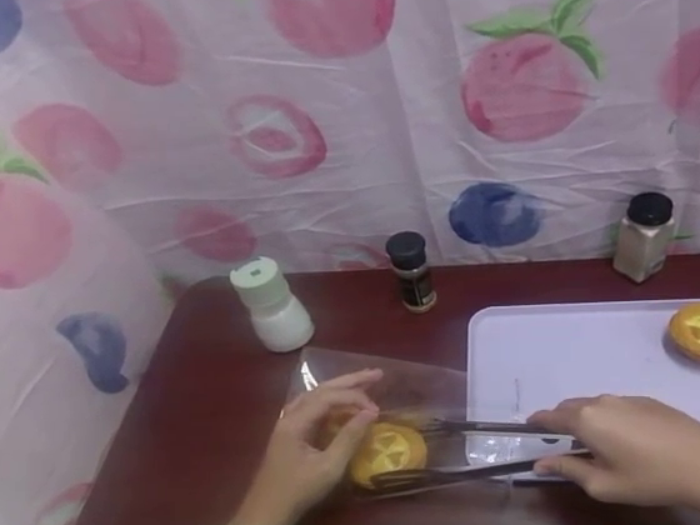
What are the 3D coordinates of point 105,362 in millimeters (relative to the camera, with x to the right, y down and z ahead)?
(-247, 115, 642)

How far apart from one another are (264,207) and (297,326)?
147 mm

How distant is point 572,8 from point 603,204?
22.3cm

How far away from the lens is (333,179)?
631mm

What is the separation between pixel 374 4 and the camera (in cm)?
49.4

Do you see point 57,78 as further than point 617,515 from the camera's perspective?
Yes

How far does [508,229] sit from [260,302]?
0.278 m

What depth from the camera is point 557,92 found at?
1.700 feet

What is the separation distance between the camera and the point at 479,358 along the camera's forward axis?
0.591 meters

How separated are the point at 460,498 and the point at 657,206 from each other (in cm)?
37.0

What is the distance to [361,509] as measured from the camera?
0.499 metres

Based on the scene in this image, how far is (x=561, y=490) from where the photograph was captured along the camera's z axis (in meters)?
0.473

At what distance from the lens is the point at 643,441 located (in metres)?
0.347

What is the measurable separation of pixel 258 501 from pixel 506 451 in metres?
0.214

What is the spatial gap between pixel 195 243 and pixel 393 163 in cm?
27.8

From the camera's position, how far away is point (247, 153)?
24.45 inches

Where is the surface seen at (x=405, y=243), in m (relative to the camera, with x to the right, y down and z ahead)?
(0.056, -0.021, 0.598)

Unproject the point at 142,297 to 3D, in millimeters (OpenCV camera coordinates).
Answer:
(-234, 46, 721)

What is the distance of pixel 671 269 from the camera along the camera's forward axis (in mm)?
637
